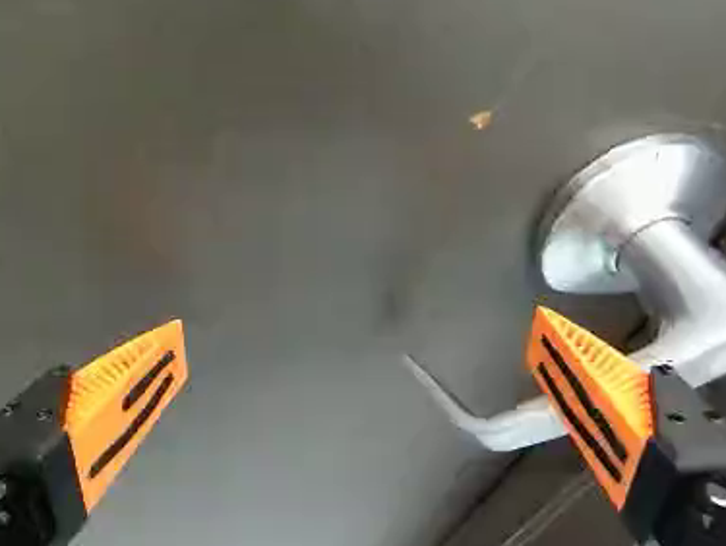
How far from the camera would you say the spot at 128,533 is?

Around 11.5 inches

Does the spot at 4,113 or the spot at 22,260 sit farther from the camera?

The spot at 22,260

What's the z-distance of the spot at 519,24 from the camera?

Around 5.5 inches

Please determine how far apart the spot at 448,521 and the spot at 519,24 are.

Around 15.5 inches

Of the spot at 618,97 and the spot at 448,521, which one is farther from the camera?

The spot at 448,521

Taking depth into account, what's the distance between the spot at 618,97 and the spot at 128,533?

Around 13.7 inches

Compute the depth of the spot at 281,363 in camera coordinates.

Around 8.8 inches

